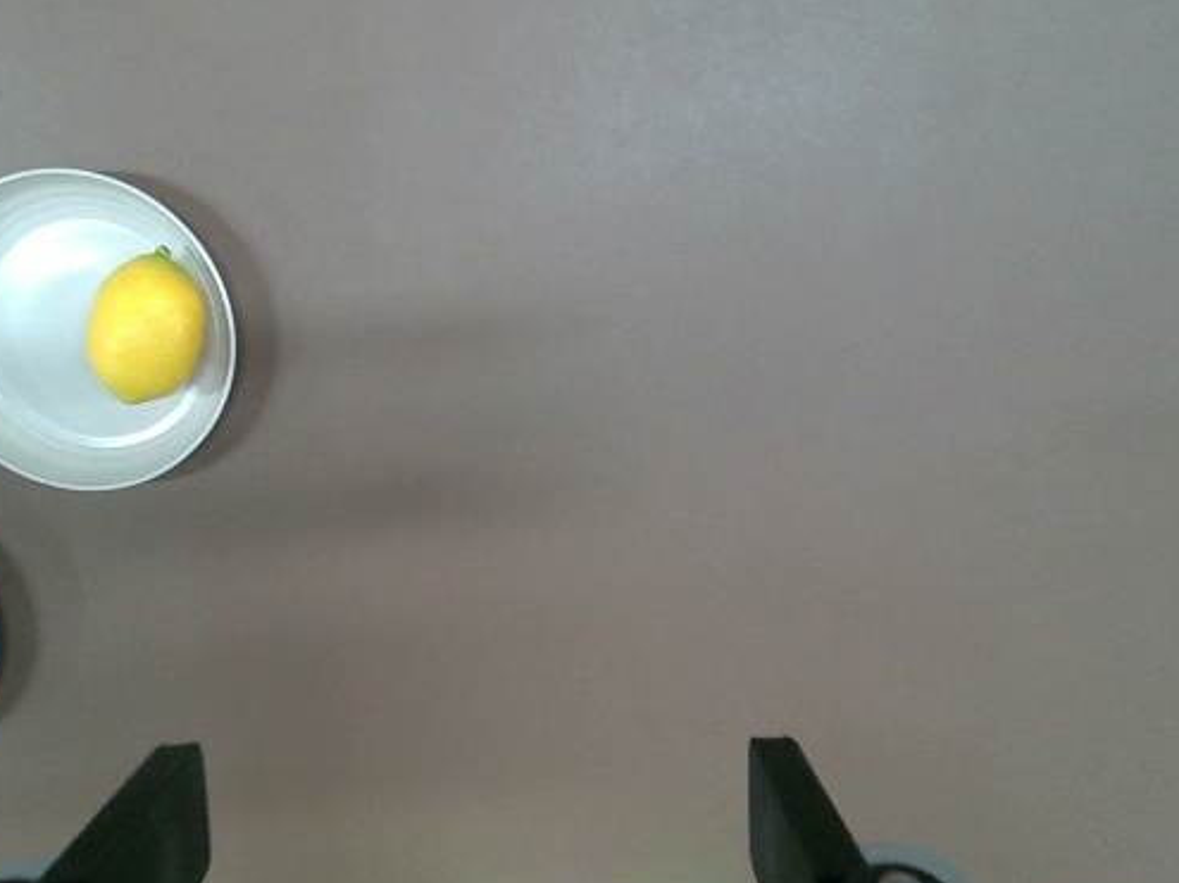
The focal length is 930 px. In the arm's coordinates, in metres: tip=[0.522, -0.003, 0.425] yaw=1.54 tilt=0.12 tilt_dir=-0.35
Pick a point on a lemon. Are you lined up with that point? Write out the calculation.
Lemon: at (146, 324)
Going straight down, the gripper lands at: (542, 355)
Offset right in the image ≈ -0.221 m
Offset up in the image ≈ 0.030 m
Image right, in the arm's axes = (cos(yaw), sin(yaw)) = (cos(1.54), sin(1.54)) = (0.031, 1.000)
Image up, in the arm's axes = (-sin(yaw), cos(yaw)) = (-1.000, 0.031)
Move = offset right * image right + offset up * image up = -0.221 * (0.031, 1.000) + 0.030 * (-1.000, 0.031) = (-0.037, -0.220) m
Target = tip + move = (0.522, -0.003) + (-0.037, -0.220) = (0.485, -0.223) m
Length of the move = sqrt((-0.037)^2 + (-0.220)^2) = 0.223 m
Lined up (within 0.02 m)? 0.223 >= 0.02, so no
